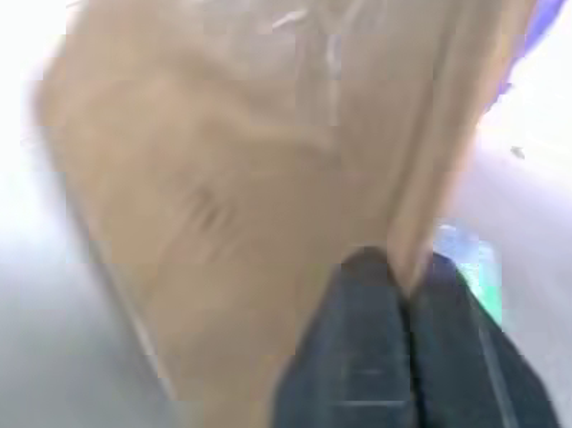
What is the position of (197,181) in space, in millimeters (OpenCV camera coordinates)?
(-23, -9, 152)

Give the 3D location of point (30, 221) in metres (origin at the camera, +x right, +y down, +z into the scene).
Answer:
(-0.083, 0.003, 0.193)

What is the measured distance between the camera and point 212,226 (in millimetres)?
144

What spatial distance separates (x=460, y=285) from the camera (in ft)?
0.238

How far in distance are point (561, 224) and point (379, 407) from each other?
0.238m

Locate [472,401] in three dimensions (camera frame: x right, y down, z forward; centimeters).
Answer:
(2.0, 2.0, 5.8)

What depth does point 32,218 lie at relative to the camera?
0.193 metres

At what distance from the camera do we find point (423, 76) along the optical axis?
9.3cm

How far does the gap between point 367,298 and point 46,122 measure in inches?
6.48

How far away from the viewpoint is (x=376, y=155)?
0.103 metres

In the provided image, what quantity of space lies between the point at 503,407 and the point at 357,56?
0.076 meters

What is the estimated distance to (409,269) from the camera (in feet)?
0.251

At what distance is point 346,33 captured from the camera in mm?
116

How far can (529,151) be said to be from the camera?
289mm

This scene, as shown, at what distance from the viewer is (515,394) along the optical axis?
59mm
